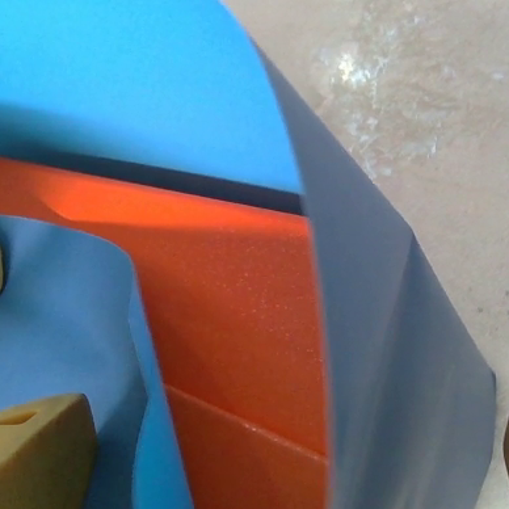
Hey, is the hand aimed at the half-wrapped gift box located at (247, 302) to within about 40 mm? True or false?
True
